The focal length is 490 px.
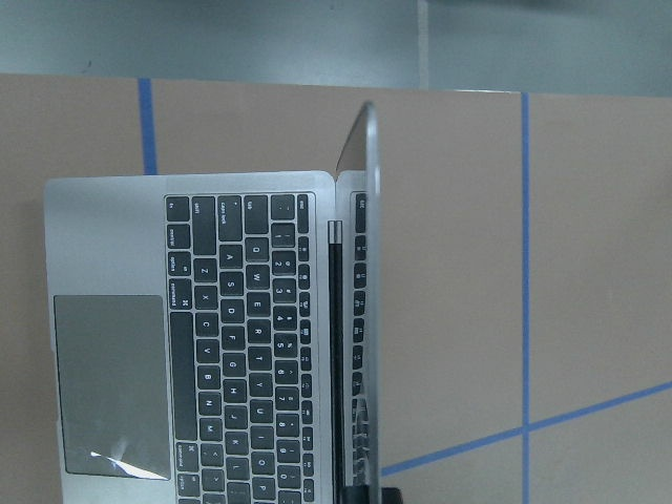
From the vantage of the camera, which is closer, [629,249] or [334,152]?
[334,152]

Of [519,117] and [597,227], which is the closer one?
[519,117]

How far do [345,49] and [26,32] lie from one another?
0.78 m

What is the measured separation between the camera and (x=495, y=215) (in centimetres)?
54.5

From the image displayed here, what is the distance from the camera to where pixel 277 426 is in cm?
35.0

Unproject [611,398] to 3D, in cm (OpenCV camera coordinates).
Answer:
(36.3, 19.0, 64.0)

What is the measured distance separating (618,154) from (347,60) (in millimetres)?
944

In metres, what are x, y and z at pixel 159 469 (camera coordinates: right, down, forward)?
(-0.126, 0.154, 0.347)

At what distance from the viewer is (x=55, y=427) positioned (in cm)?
38.9

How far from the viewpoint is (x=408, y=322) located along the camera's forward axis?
1.691 ft

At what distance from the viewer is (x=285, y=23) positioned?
131.0cm

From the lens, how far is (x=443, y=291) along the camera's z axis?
1.733 ft

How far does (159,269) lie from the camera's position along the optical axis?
33.7 cm

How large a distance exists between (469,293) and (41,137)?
1.420 ft

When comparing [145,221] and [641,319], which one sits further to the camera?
[641,319]

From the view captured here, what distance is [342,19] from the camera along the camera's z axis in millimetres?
1370

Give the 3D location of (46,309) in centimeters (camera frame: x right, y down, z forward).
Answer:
(-22.7, 4.3, 38.1)

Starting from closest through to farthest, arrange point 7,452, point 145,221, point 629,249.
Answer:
point 145,221 < point 7,452 < point 629,249

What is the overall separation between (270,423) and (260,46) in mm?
1166

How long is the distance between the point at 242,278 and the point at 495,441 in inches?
15.72

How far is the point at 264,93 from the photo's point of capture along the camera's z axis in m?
0.44

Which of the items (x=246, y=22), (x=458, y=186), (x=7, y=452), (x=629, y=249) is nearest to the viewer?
(x=7, y=452)

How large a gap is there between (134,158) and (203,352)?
17.6 cm
